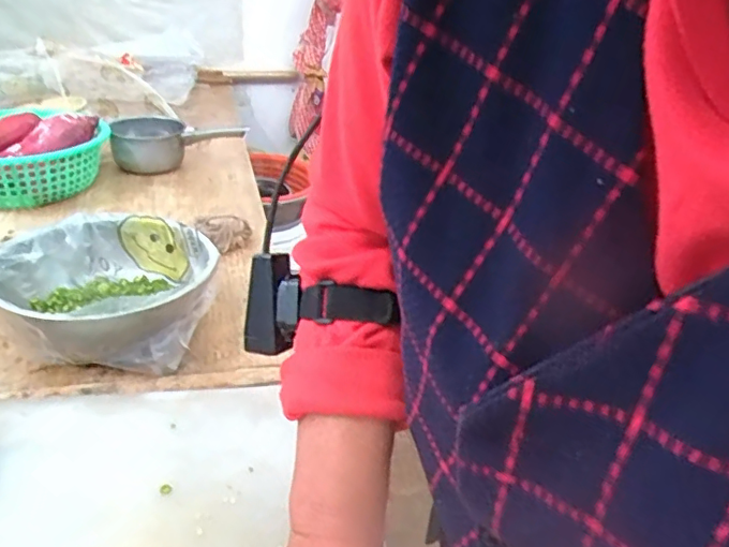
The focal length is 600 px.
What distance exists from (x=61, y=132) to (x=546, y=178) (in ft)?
3.761

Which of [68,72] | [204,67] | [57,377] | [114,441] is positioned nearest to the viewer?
[114,441]

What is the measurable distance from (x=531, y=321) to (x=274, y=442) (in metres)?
0.416

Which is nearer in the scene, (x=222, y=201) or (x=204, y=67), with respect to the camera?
(x=222, y=201)

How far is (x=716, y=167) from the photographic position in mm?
159

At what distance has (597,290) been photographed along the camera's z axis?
210 mm

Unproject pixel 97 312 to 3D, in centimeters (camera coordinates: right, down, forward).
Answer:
(-28.6, 4.2, 62.3)

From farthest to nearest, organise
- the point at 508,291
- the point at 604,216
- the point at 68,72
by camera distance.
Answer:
the point at 68,72 → the point at 508,291 → the point at 604,216

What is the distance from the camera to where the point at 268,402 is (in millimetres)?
630

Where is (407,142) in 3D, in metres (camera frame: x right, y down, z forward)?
(0.017, -0.052, 0.241)

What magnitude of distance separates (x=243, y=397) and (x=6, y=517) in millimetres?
240

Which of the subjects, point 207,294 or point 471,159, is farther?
point 207,294

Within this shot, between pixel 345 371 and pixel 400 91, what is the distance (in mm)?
179

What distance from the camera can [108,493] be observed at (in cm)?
52.5

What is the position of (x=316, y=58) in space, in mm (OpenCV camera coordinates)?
(-153, -686, 1908)

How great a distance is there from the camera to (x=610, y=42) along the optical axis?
190mm

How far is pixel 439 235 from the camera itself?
0.246 m

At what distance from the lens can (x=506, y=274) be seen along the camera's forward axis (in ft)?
0.762

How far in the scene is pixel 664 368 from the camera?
169mm

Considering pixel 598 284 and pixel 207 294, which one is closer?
pixel 598 284

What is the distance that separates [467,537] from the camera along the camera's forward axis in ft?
0.935

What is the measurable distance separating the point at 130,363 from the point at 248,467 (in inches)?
8.25

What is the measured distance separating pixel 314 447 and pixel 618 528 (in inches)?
8.16
